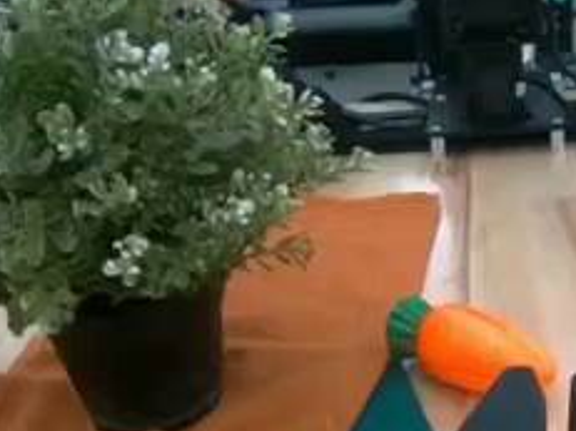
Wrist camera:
22 cm — is the spot at <125, 140> closer than that to the camera? Reply YES or NO.
Answer:
NO
I need to know if the spot at <210, 170> is closer than 10 cm to the camera. Reply YES or NO.
Answer:
NO
At what distance from the camera does the spot at <472, 88> appear? A rough figure will do.
Answer:
approx. 72 cm
What is the direct line distance between the spot at <125, 140> and the spot at <180, 422>? A rough figure will do.
Answer:
approx. 15 cm
Which lies at a shorter distance from the camera: the spot at <310, 23> or the spot at <392, 359>?
Answer:
the spot at <392, 359>
Tell me whether the spot at <180, 422> is closer to the camera than the spot at <120, 295>. Reply YES or NO.
Answer:
NO
